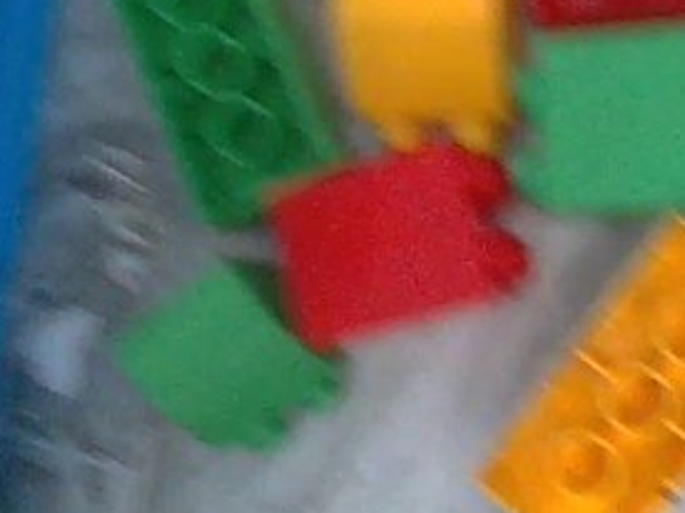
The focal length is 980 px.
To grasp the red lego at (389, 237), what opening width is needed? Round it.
4 cm
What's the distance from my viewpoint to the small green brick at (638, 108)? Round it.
17 cm
